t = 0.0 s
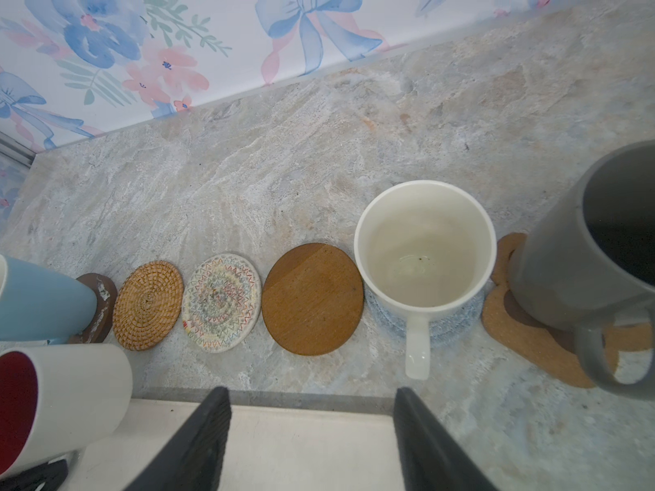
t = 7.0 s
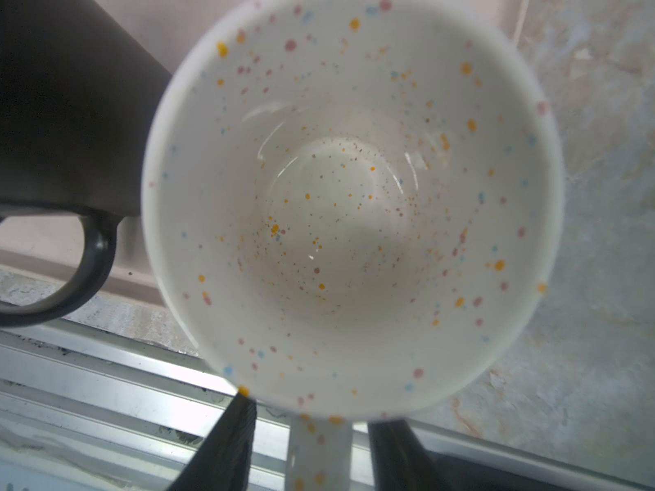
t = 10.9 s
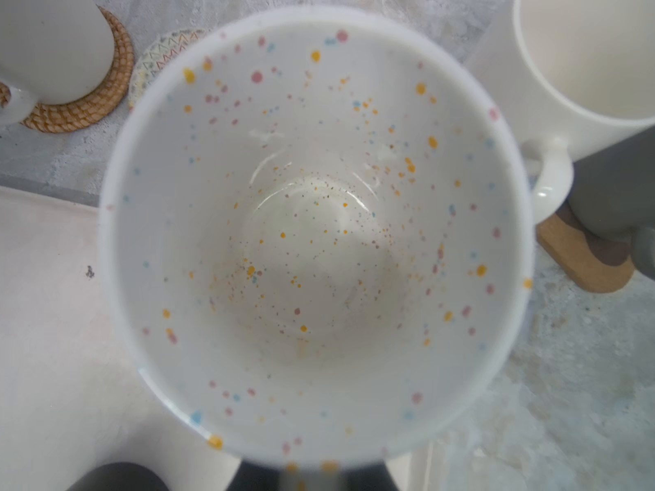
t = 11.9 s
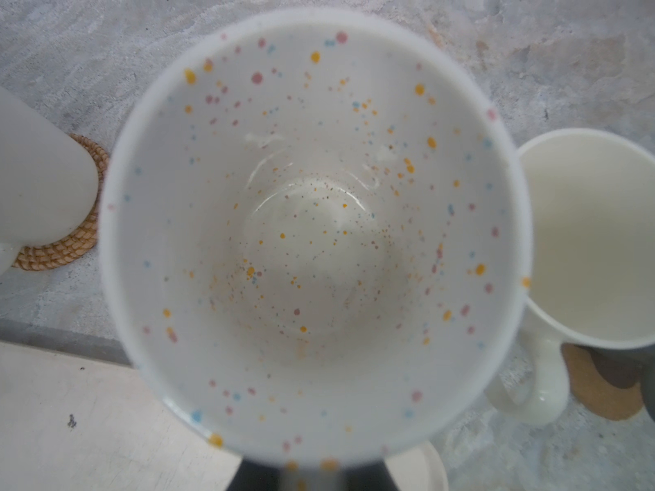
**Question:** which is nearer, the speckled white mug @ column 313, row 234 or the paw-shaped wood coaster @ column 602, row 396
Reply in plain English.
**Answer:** The nearer one is the speckled white mug.

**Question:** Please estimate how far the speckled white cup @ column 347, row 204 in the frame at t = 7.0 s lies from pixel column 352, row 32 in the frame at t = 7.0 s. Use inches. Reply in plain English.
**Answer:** Just about 3.5 inches.

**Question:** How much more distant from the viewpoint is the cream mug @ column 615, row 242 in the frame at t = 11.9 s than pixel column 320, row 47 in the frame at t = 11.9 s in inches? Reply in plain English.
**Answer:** My estimate is 2.9 inches.

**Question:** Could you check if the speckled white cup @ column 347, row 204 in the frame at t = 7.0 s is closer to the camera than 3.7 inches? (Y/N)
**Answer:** N.

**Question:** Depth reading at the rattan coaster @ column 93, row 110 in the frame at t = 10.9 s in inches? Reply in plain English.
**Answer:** Around 7.9 inches.

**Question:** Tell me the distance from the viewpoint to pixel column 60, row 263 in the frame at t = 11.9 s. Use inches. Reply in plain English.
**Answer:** Roughly 7.7 inches from the viewpoint.

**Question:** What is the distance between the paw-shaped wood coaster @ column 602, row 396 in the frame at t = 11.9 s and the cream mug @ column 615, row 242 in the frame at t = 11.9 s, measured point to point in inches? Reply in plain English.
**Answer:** Best guess: 5.1 inches.

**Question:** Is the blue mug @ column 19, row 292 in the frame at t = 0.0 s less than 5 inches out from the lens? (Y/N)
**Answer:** N.

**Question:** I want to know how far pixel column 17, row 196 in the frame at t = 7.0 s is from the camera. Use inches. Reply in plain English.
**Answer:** That's 2.9 inches.

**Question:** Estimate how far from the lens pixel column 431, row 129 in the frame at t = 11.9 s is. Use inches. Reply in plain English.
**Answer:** Close to 2.9 inches.

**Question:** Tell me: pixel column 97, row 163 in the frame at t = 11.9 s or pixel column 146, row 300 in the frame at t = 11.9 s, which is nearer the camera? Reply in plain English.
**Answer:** It looks like pixel column 146, row 300 in the frame at t = 11.9 s is nearer.

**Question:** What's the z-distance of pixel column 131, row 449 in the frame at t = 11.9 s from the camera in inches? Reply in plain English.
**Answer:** Its depth is about 7.0 inches.

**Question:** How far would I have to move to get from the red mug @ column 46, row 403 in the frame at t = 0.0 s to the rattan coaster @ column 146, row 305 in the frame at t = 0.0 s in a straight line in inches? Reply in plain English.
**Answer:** 6.1 inches

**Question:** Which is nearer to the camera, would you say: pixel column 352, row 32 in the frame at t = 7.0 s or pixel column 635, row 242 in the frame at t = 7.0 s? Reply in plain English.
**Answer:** Pixel column 352, row 32 in the frame at t = 7.0 s.

